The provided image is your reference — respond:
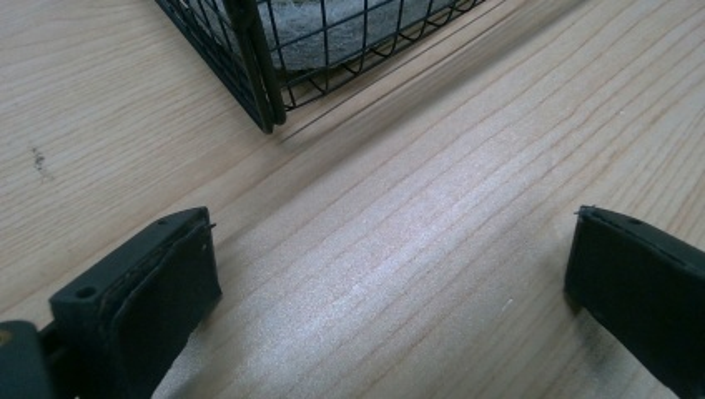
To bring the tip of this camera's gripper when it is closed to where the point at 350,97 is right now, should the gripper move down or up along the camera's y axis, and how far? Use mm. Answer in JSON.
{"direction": "up", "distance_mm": 43}

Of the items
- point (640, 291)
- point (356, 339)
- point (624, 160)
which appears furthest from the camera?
point (624, 160)

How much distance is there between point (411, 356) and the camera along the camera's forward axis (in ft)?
0.293

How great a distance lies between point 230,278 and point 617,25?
171 millimetres

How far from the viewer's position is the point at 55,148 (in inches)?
4.60

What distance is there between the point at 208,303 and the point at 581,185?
0.367ft

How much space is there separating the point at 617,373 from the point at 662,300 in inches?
1.36

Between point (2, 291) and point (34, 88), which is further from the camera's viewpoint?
point (34, 88)

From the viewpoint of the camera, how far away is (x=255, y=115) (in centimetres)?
11.1

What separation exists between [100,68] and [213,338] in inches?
4.32

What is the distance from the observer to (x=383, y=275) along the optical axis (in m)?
0.098

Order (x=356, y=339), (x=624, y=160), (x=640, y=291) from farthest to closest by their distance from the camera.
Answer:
(x=624, y=160) > (x=356, y=339) > (x=640, y=291)

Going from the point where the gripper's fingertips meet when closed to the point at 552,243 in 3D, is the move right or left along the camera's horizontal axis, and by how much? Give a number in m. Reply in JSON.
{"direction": "right", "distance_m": 0.047}

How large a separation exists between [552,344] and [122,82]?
16.0cm

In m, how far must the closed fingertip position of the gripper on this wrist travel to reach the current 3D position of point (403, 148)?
0.025

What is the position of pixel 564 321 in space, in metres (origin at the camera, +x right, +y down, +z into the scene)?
(0.055, 0.032, 0.093)

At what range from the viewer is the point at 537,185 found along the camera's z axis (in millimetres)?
110

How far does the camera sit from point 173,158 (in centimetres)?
11.5

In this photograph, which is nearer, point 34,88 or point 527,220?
point 527,220

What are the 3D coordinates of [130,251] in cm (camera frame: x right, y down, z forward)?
(-3.9, 0.9, 6.4)

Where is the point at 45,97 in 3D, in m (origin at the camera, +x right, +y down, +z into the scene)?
(-0.108, -0.036, 0.126)

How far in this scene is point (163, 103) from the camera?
0.125m

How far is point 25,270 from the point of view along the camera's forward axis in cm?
9.9

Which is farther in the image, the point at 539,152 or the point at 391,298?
the point at 539,152

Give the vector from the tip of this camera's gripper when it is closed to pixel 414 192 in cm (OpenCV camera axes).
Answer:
(0.9, -1.0, -0.4)

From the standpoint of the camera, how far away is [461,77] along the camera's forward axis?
130 millimetres

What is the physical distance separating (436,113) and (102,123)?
114 millimetres
